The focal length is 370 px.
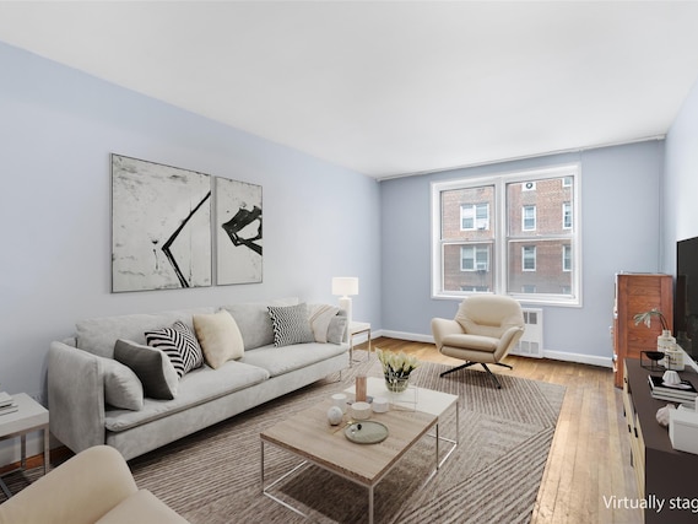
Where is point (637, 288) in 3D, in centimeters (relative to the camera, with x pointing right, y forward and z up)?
(274, 355, -26)

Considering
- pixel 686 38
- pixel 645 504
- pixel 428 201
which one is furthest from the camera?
pixel 428 201

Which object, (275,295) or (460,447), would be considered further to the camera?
(275,295)

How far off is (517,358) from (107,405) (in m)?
4.53

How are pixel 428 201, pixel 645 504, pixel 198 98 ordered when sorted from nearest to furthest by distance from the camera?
pixel 645 504 < pixel 198 98 < pixel 428 201

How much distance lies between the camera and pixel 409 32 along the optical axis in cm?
223

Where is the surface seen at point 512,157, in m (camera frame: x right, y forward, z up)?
(2.15, 4.90, 1.38)

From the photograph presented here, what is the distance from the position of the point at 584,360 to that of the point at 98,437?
5007 mm

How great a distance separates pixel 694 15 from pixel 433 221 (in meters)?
3.74

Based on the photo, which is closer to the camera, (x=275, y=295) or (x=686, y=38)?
(x=686, y=38)

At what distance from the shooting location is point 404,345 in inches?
220

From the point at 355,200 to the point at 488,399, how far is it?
3.32 m

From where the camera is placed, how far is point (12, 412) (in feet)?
6.64

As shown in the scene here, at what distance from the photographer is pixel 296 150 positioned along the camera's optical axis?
4.54 metres

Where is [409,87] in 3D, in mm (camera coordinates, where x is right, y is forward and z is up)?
(475, 2931, 1382)

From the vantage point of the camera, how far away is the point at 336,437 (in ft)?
6.44

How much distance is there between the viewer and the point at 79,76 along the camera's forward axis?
8.66 feet

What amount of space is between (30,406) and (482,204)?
5.32 metres

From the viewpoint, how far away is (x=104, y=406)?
7.20 feet

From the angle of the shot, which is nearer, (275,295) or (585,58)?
(585,58)

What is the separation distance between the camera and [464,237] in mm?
5554

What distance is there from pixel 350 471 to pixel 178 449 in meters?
1.47

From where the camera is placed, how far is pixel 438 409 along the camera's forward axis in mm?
2339
